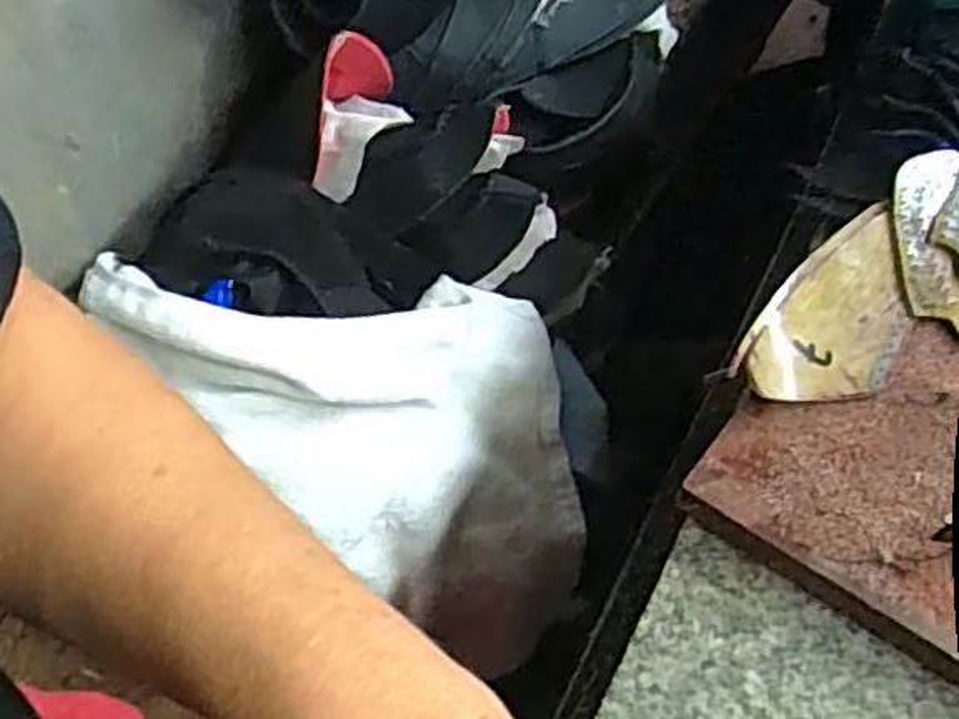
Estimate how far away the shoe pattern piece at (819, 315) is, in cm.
43.7
